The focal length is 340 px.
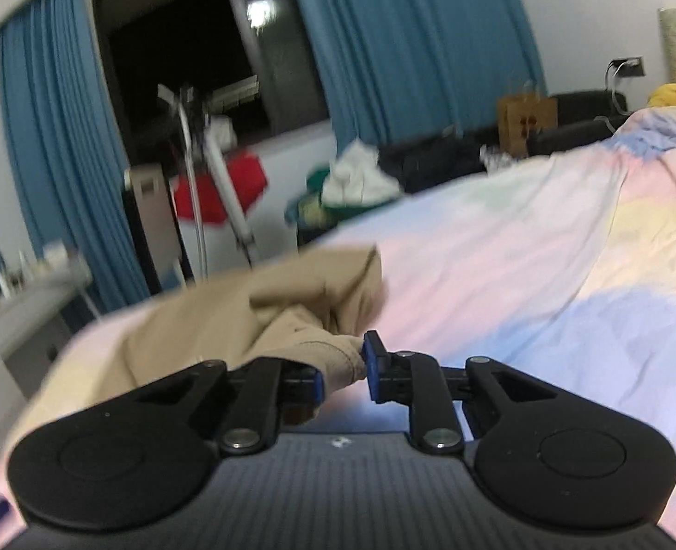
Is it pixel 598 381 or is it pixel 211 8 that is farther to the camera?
pixel 211 8

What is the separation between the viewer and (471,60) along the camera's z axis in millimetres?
1447

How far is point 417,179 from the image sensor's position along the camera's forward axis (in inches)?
45.85

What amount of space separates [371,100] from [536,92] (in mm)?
910

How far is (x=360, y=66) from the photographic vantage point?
1411 millimetres

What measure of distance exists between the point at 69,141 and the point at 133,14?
85.9 centimetres

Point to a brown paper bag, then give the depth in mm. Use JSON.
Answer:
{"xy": [527, 123], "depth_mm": 1362}

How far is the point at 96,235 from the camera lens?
150.7 centimetres

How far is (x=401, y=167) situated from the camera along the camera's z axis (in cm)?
120.2

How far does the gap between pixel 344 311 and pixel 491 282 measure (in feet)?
0.588

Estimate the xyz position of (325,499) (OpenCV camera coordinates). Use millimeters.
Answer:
(-2, 35, 45)

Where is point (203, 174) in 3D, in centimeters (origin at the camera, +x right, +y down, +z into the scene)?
(-50.2, -36.7, 116.2)

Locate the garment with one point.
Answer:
[263, 312]

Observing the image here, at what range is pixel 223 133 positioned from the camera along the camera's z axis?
73.28 inches

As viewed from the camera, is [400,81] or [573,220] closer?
[573,220]

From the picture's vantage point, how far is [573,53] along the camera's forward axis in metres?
1.191

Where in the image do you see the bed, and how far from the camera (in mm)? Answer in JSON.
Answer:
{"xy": [544, 257], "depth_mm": 350}

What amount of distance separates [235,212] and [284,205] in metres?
0.573

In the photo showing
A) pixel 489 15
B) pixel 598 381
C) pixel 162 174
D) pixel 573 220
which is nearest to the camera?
pixel 598 381

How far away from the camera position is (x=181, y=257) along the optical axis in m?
1.223
